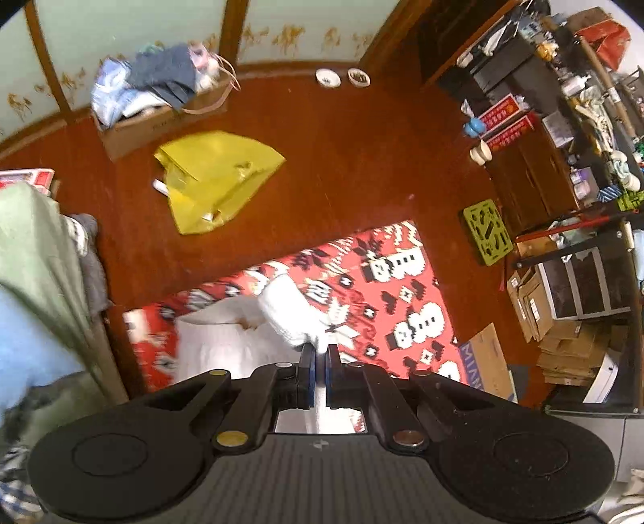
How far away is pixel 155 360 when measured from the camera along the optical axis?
377 mm

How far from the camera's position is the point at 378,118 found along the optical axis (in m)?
1.256

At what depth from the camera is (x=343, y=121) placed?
3.860 feet

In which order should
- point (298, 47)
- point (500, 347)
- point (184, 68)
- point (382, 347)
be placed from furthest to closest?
point (500, 347), point (298, 47), point (184, 68), point (382, 347)

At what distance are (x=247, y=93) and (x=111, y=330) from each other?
1.033m

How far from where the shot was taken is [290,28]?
0.888 m

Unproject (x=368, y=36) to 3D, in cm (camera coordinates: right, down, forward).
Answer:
(21.2, -114.3, 103.9)

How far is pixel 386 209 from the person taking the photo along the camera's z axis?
1161mm

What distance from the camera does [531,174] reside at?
49.15 inches

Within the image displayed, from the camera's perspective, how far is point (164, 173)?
2.878 ft

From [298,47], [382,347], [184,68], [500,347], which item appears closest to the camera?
[382,347]

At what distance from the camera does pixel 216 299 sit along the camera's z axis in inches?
16.58

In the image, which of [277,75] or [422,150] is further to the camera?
[422,150]

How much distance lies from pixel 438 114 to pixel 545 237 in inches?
35.49

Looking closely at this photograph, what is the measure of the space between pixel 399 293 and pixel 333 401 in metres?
0.465

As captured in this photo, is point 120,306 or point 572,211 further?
point 572,211

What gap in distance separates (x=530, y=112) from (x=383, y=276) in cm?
153.3

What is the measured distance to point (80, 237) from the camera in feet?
1.895

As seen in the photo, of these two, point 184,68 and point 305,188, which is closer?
point 184,68

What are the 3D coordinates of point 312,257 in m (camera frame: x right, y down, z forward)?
(-0.016, -0.040, 0.490)

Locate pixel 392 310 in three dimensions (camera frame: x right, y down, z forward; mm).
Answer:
(125, 51, 530)

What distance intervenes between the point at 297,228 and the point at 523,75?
1.784 meters

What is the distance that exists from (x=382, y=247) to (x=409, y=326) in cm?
15.5
